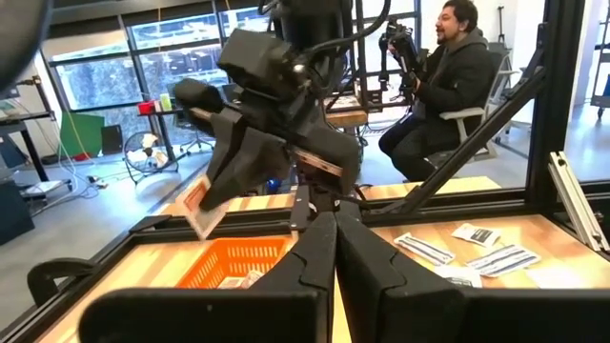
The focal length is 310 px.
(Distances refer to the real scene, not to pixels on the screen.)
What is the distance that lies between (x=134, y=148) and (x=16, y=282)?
2.556 metres

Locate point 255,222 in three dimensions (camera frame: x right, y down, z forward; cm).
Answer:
(-10.1, 9.4, 60.8)

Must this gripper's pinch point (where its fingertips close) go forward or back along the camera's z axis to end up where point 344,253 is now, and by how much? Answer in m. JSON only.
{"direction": "back", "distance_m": 0.022}

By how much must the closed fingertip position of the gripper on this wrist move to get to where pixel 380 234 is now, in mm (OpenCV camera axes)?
(116, 84, 418)

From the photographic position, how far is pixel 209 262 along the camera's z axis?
434 mm

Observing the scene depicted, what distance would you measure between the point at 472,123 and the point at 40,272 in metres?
1.922

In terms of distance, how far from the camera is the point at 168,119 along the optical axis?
4.479 m

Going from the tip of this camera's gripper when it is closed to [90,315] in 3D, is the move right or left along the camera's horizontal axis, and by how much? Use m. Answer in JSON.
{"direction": "left", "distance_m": 0.035}

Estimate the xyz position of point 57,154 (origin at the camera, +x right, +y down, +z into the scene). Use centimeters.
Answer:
(-355.2, -27.9, 434.7)

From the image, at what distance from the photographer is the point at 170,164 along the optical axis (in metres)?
4.294

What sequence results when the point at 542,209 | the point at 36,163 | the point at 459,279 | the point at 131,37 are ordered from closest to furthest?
the point at 459,279 < the point at 542,209 < the point at 36,163 < the point at 131,37

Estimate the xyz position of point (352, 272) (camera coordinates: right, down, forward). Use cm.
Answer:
(1.2, 2.6, 8.0)

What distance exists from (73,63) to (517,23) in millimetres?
5788

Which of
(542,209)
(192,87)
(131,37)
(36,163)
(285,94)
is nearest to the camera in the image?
(285,94)

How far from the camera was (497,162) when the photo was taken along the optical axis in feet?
9.429

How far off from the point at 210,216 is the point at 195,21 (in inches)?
184.47

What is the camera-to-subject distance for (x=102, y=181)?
4022 mm

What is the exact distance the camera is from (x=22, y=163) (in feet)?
12.142

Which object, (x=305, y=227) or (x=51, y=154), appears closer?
(x=305, y=227)

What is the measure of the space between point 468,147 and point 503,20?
404.7cm

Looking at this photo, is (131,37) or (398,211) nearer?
(398,211)

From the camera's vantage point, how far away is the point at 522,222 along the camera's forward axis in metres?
0.509

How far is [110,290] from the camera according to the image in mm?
473

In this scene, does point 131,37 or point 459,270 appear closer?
point 459,270

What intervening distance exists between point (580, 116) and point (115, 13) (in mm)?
6275

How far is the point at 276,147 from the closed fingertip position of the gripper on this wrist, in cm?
14.7

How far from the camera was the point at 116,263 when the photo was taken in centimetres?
54.3
